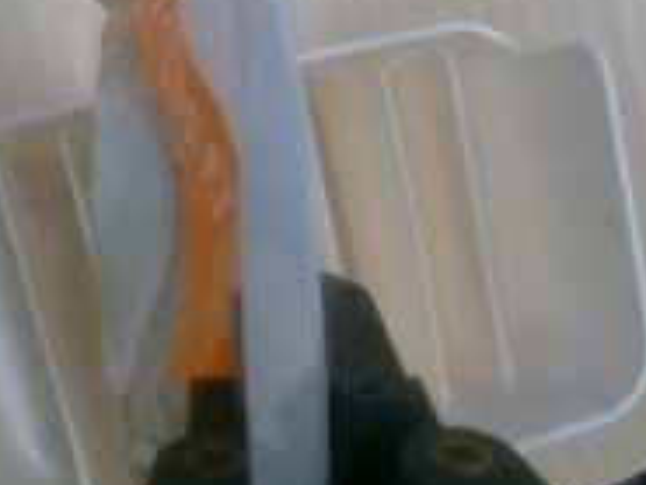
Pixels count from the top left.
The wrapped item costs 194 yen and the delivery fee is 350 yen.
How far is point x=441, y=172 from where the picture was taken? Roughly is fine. 0.31 m.
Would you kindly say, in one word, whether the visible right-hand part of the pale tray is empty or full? Empty
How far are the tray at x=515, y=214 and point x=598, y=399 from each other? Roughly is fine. 0.08 m.
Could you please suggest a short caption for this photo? Gripper holding a wrapped package above a tray
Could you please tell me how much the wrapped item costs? 194 yen
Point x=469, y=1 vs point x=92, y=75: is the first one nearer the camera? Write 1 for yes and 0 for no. 0
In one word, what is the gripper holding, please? Package
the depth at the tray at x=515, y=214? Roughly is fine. 0.31 m.
